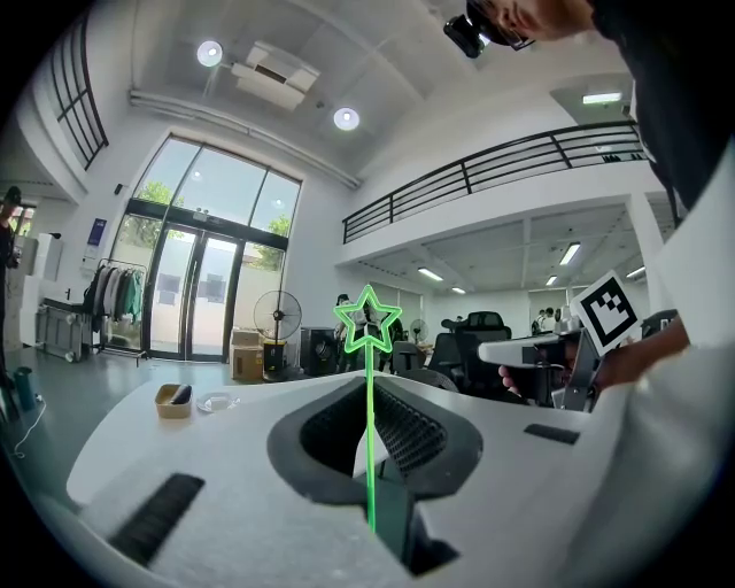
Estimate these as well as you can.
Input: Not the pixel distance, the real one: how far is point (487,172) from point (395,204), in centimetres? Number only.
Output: 193.9
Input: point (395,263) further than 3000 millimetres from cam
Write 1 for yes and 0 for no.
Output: 1
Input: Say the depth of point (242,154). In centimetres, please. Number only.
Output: 295.4
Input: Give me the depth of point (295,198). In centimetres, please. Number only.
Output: 410.2
